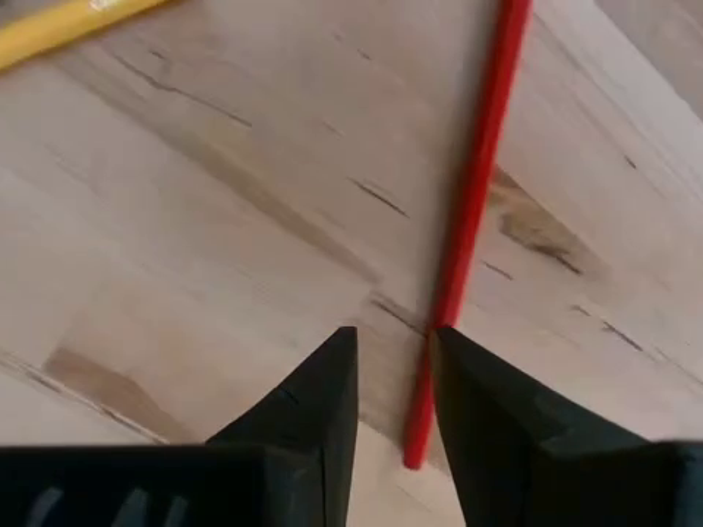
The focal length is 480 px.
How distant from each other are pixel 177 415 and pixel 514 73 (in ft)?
0.459

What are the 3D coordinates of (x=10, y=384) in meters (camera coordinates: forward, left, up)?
(0.143, 0.104, -0.037)

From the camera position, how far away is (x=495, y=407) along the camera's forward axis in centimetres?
6.9

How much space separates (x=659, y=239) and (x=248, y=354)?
0.128 m

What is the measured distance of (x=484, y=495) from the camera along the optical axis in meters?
0.075

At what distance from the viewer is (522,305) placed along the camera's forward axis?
14.4cm

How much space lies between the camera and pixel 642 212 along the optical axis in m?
0.136

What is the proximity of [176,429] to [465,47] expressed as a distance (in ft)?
0.463

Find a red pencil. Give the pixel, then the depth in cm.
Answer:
(470, 207), 13.1 cm

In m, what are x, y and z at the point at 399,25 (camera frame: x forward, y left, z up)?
(0.115, -0.012, 0.058)

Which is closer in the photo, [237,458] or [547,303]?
[237,458]

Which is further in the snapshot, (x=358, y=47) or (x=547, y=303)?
(x=547, y=303)

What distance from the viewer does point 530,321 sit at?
14.6 cm

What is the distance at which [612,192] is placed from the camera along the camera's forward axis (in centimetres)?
13.3

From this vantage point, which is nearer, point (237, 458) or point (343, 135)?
point (237, 458)

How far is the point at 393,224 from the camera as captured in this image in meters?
0.133

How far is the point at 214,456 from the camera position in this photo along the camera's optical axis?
0.034 meters

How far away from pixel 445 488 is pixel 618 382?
69mm
